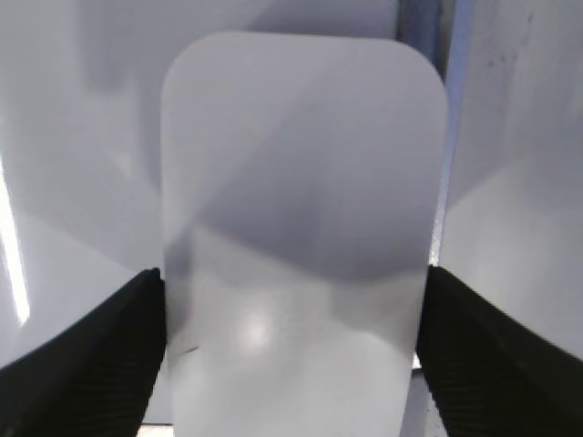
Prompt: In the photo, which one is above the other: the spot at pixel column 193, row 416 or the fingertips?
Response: The fingertips.

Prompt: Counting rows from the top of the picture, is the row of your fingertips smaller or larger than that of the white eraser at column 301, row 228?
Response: Larger.

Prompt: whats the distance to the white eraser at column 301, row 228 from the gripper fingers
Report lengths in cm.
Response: Roughly 3.0 centimeters.

